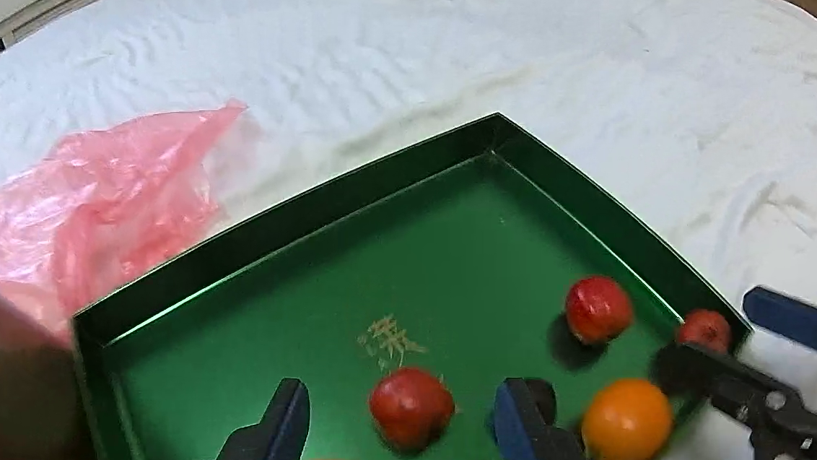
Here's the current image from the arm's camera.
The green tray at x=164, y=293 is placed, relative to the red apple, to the left in this shot.
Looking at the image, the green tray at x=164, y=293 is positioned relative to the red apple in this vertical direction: up.
